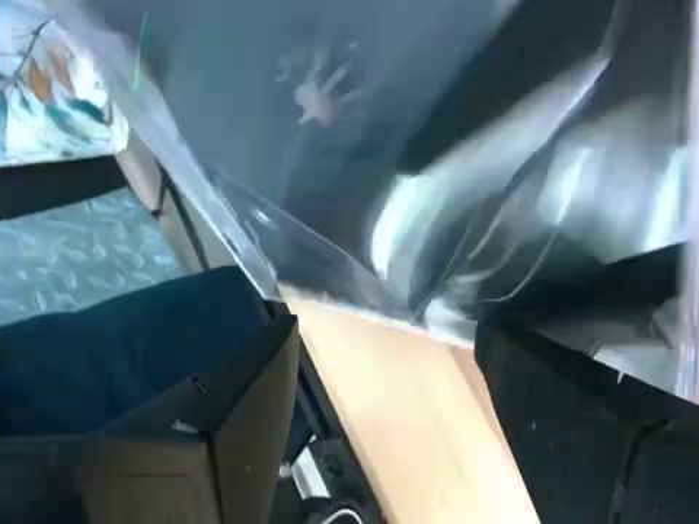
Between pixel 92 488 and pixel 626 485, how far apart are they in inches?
2.39

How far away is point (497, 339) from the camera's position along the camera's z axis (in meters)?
0.096

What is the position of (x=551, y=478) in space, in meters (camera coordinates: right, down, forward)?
(0.034, 0.036, 0.078)

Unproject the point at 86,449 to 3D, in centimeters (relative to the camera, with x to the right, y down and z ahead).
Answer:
(-1.9, 1.4, 3.5)

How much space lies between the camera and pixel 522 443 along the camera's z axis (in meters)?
0.088

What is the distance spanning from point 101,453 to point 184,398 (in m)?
0.030

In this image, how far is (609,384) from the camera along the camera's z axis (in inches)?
2.71

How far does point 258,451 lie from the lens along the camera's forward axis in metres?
0.074

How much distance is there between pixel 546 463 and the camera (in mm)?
79

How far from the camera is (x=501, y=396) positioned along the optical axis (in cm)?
9.5

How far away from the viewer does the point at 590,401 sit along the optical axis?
0.066 m

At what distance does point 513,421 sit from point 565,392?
0.072 feet

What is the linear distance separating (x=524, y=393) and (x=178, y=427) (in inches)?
2.33

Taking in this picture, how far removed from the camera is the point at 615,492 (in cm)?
6.1

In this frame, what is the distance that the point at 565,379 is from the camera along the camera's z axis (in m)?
0.072

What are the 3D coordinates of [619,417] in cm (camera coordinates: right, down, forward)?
(3.5, 2.0, 6.0)
